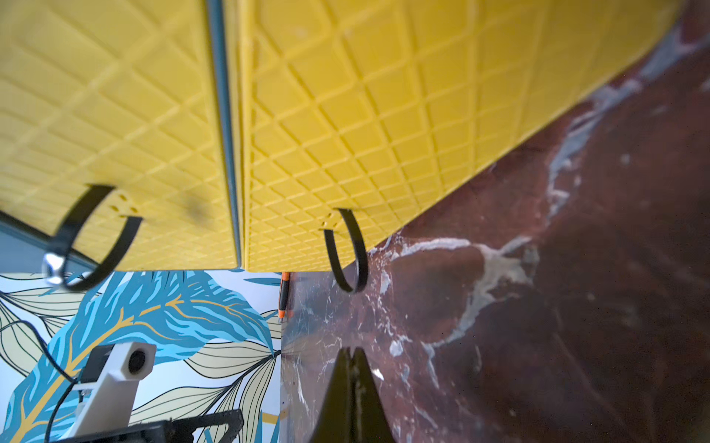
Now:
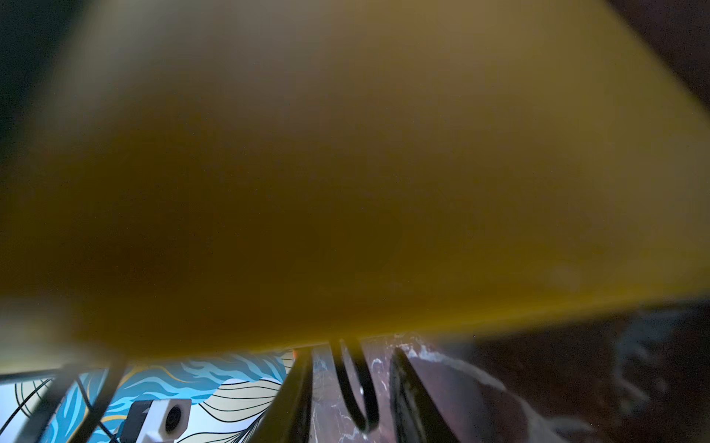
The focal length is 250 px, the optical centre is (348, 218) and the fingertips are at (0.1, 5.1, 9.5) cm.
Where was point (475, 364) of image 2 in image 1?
[447, 237]
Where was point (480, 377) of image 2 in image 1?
[450, 244]
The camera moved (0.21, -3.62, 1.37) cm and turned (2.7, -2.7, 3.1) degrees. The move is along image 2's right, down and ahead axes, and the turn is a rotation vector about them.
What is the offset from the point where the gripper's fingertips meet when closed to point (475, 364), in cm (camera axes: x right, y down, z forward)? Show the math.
Match in image 1: (447, 237)
Lens distortion: small
Without the rotation = (447, 237) rotated by (-2.7, 2.7, -3.1) degrees = (463, 244)
Shift in y = 244 - 364 = -120 px
Pixels from centre = 244 - 218 = 26 px
Depth = (focal length * move down - pixels from centre * move ahead) / shift = (250 * (-3.62) - 26 * 1.37) / (-120) = (-905 - 35.62) / (-120) = -940.62 / (-120) = 7.8 cm
Right of the camera ~ 4.0 cm
Down from the camera ~ 4.3 cm
From the fingertips = (right, down, depth) - fingertips = (4.0, 4.3, 7.8) - (0.1, 5.1, 9.5) = (3.9, -0.8, -1.7) cm
If I closed now, would that point be between the fingertips? maybe
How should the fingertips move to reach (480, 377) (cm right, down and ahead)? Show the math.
Match in image 1: (450, 244)
Lens distortion: small
Without the rotation = (450, 244) rotated by (-2.7, 2.7, -3.1) degrees = (466, 251)
Shift in y = 251 - 377 = -126 px
Pixels from centre = 251 - 218 = 33 px
Depth = (focal length * move down - pixels from centre * move ahead) / shift = (250 * (-3.62) - 33 * 1.37) / (-126) = (-905 - 45.21) / (-126) = -950.21 / (-126) = 7.5 cm
Right of the camera ~ 4.0 cm
Down from the camera ~ 4.5 cm
From the fingertips = (right, down, depth) - fingertips = (4.0, 4.5, 7.5) - (0.1, 5.1, 9.5) = (3.9, -0.6, -2.0) cm
If I closed now, would that point be between the fingertips? maybe
